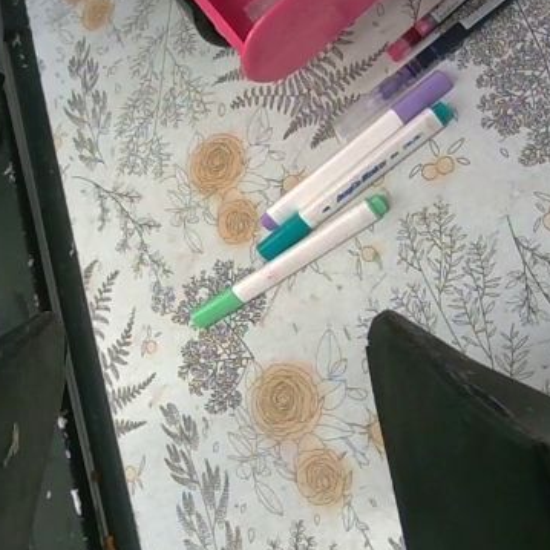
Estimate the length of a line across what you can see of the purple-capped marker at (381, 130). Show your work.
Actual size ≈ 12.3 cm
Opposite edges: (264, 226), (447, 77)
Size in the image = √((447 - 264)² + (226 - 77)²) = 236 px
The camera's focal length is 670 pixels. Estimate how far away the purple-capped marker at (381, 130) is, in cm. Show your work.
Depth = focal length · actual size / size in the image = 670 · 12.3 / 236 = 34.9 cm
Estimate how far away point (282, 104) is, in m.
0.393
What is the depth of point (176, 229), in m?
0.407
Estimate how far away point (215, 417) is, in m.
0.364
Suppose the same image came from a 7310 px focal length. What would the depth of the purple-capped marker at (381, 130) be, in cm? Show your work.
Depth = focal length · actual size / size in the image = 7310 · 12.3 / 236 = 381.0 cm
